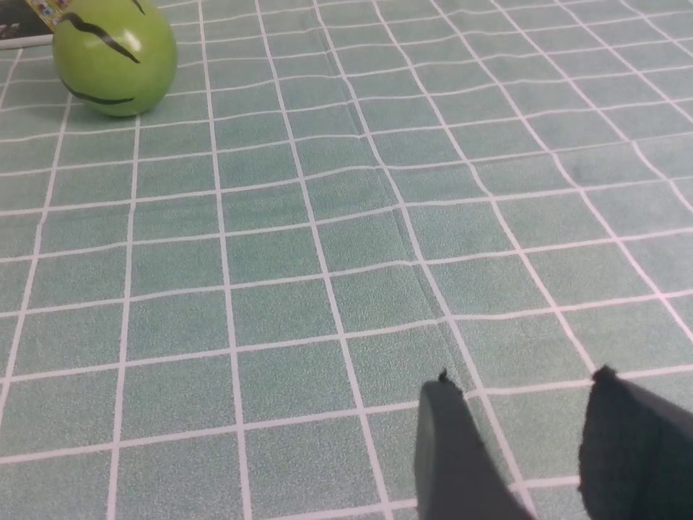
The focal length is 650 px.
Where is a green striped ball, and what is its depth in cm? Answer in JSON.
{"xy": [115, 57], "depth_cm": 39.5}
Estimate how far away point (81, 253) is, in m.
0.345
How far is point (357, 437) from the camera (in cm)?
25.3
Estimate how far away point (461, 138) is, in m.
0.398
